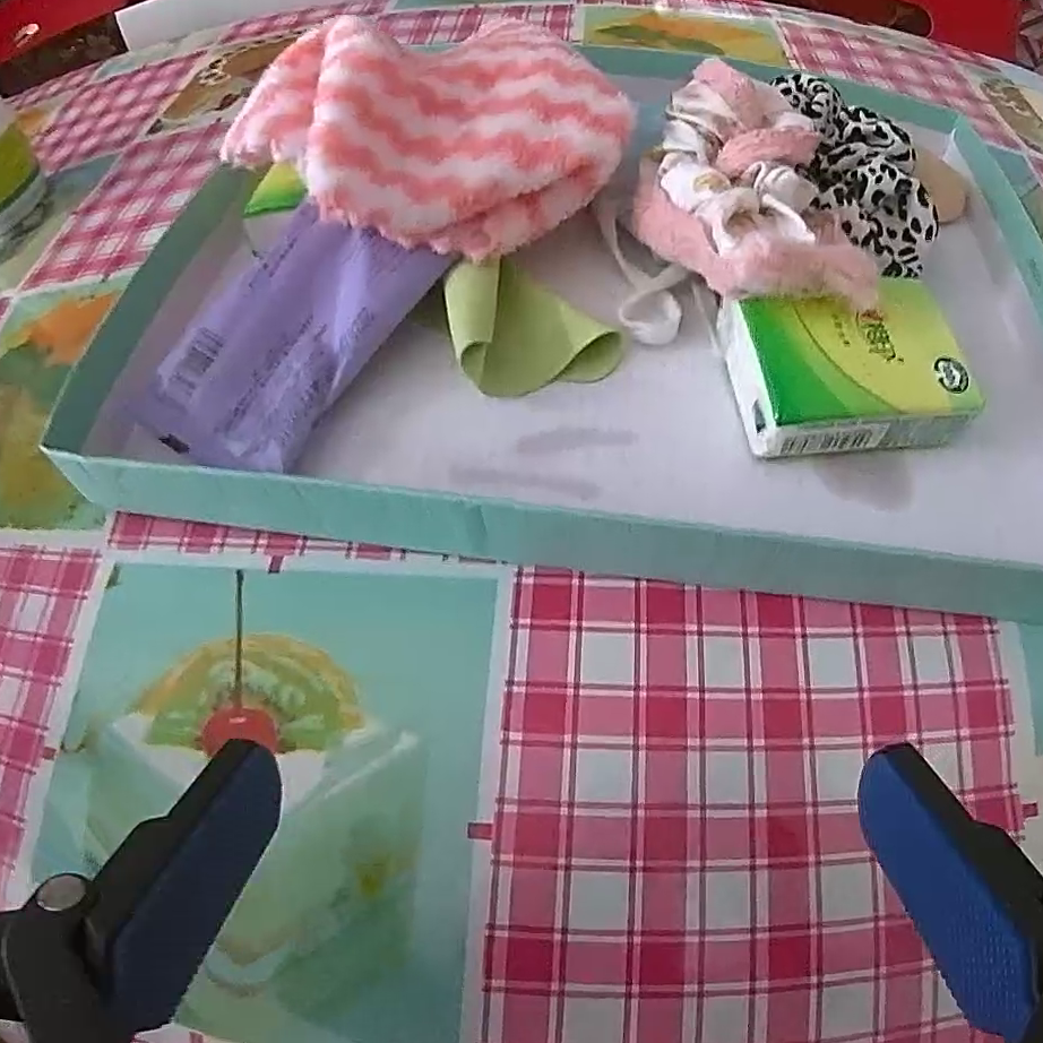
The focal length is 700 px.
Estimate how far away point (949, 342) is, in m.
0.158
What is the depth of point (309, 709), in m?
0.144
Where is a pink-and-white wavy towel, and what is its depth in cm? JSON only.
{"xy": [466, 148], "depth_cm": 16.3}
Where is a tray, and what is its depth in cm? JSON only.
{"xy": [622, 475], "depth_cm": 16.8}
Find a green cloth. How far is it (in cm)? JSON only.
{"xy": [523, 337], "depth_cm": 18.0}
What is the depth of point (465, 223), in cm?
17.0
